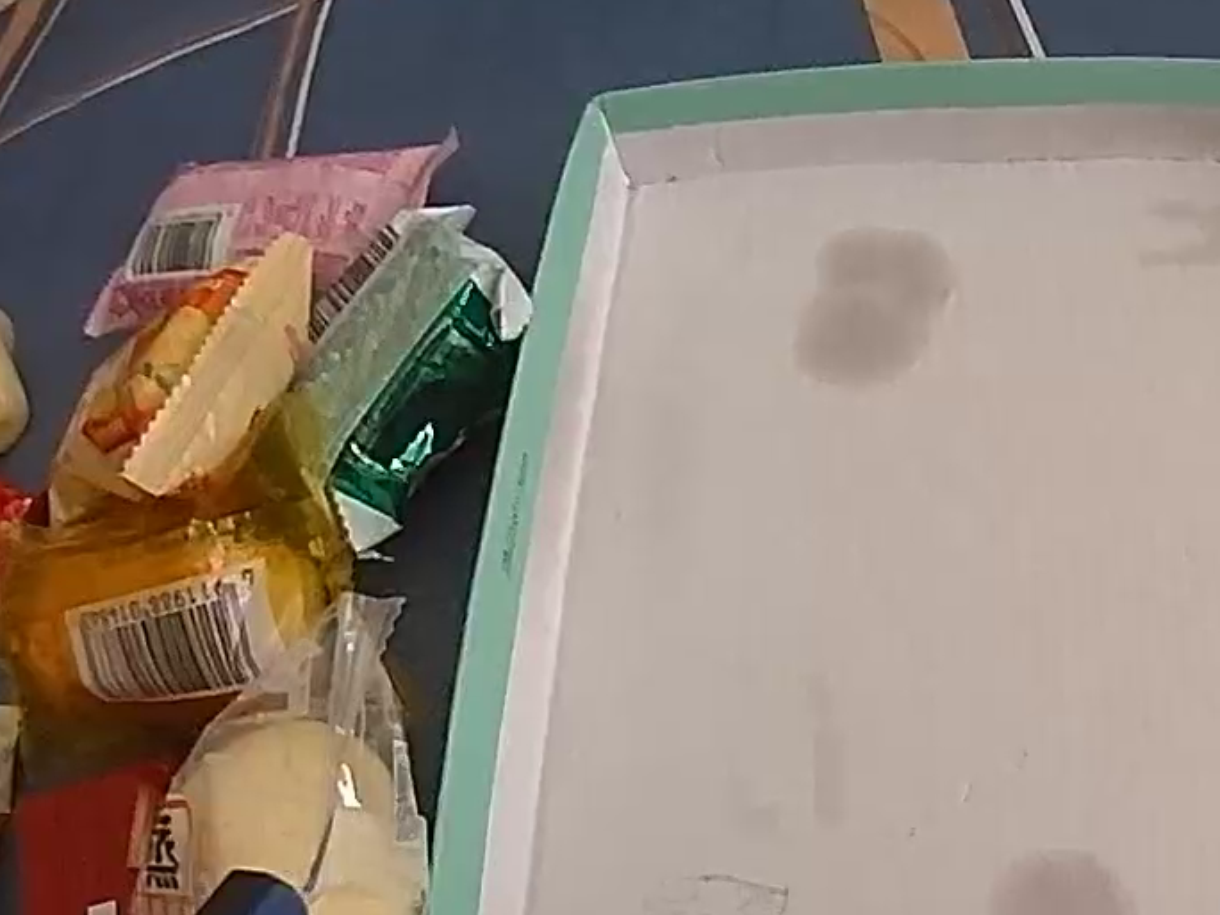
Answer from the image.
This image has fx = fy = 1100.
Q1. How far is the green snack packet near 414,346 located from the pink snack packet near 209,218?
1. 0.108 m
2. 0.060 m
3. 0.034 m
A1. 1

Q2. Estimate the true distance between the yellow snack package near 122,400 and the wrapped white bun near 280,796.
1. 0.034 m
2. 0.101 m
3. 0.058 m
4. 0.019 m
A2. 2

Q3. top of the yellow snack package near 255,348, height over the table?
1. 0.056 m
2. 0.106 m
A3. 1

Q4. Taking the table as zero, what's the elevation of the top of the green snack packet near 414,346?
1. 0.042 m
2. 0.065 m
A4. 1

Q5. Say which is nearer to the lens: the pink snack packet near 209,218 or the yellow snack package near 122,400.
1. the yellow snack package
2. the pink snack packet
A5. 1

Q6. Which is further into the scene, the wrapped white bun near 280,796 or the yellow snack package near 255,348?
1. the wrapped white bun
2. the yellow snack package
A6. 2

